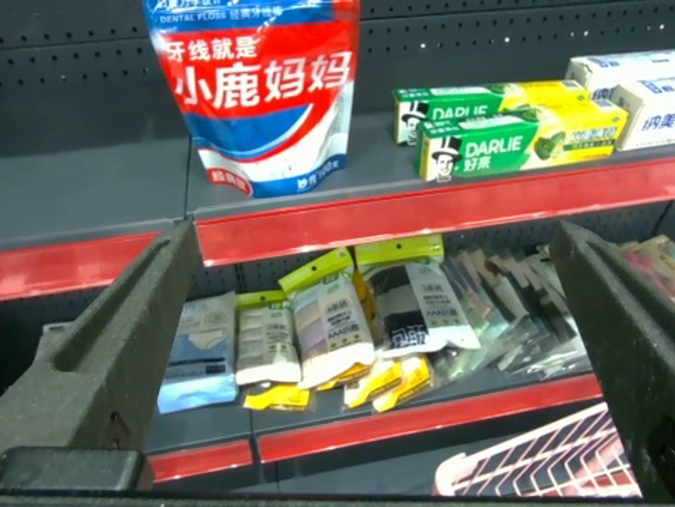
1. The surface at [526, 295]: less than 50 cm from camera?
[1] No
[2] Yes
1
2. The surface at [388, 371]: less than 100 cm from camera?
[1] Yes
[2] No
1
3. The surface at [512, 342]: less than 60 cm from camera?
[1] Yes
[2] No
2
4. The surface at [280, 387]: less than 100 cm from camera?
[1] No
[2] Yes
2
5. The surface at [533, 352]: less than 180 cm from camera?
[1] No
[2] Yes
2
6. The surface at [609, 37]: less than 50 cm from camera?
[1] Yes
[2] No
2
